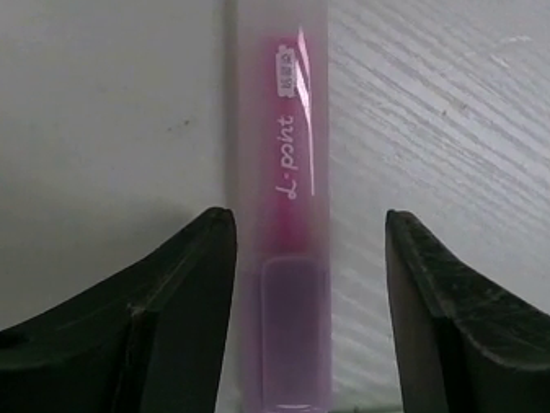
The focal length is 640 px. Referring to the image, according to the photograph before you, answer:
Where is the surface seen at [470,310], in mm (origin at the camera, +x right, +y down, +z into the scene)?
(26, 14, 85)

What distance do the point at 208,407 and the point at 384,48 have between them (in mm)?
107

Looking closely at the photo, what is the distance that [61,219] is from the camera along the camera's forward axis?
0.169m

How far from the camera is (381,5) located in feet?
0.576

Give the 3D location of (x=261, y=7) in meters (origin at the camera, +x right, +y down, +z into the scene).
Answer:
(-0.003, -0.053, 0.168)

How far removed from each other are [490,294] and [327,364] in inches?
3.47

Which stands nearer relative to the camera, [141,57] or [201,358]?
[201,358]

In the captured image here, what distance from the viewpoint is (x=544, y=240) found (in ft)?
0.615

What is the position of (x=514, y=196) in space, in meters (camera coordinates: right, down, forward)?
(0.072, -0.003, 0.185)

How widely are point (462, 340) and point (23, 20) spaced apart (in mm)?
140

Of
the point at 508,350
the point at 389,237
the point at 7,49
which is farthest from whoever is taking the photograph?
the point at 7,49

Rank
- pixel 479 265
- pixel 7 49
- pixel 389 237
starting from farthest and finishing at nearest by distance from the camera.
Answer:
pixel 479 265 > pixel 7 49 > pixel 389 237

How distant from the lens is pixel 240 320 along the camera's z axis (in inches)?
6.79

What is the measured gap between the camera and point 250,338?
16.5cm

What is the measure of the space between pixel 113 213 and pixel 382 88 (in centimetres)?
8.0

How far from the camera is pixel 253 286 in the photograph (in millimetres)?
165

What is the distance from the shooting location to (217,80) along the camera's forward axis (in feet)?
0.562

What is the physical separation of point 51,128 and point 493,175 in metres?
0.123

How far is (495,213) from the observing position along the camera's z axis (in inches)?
7.27

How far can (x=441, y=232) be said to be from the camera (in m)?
0.183

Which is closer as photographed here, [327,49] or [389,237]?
[389,237]
